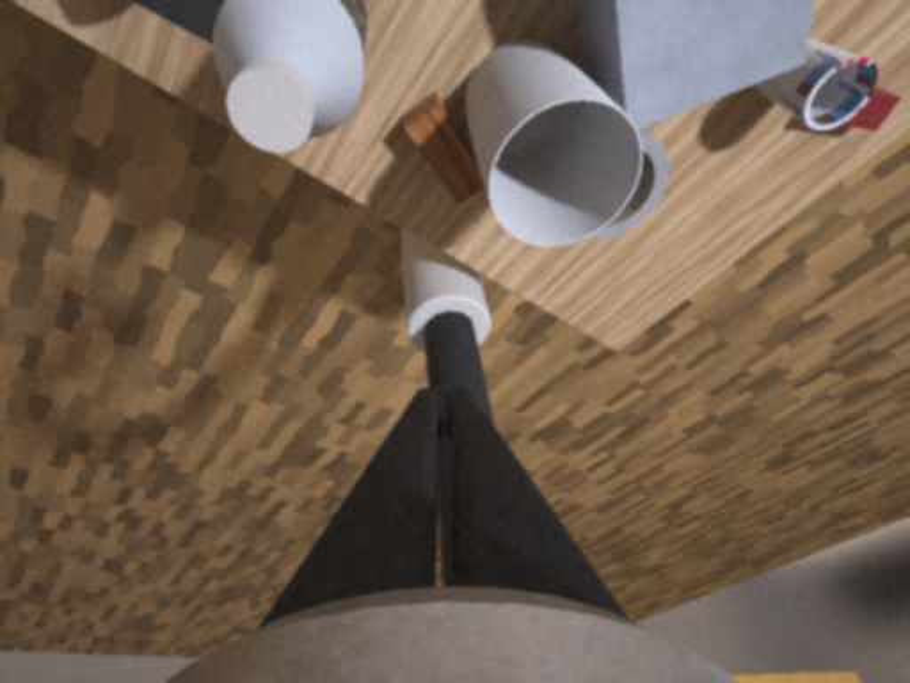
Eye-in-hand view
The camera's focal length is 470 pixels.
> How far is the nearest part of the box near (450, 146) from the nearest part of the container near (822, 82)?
~22.4 cm.
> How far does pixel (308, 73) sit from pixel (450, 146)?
~18.1 cm.
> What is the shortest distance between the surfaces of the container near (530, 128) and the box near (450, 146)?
~0.6 cm.
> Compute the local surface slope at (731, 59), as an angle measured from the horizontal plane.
~0°.
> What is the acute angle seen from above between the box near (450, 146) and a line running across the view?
~58°.
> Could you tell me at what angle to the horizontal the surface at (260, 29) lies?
~63°.
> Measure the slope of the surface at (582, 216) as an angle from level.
~90°.
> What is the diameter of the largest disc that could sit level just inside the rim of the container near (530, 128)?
~8.7 cm.
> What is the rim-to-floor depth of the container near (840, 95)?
~6.2 cm.
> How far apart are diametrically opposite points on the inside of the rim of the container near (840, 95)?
~4.0 cm.
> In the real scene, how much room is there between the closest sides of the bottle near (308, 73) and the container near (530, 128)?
~7.7 cm.
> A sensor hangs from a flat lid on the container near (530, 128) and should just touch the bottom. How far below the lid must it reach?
~13.0 cm.
